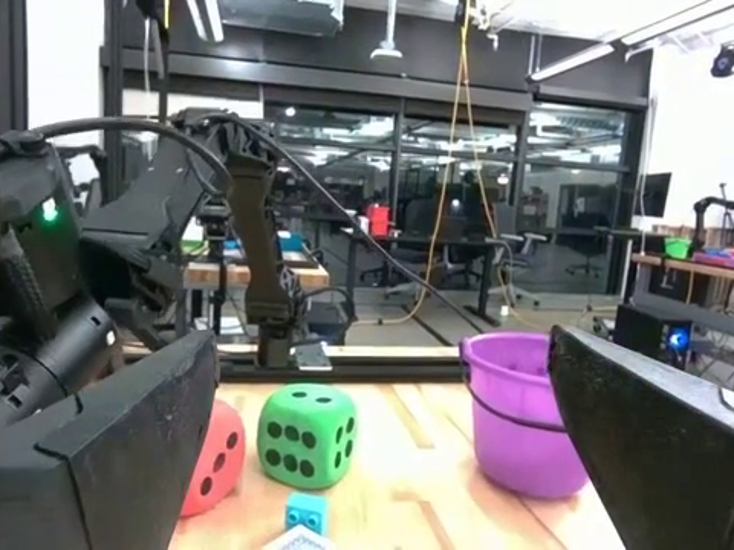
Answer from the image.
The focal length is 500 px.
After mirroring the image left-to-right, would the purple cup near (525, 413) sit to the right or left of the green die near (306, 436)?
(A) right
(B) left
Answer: B
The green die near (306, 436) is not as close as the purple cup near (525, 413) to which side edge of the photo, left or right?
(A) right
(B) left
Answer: A
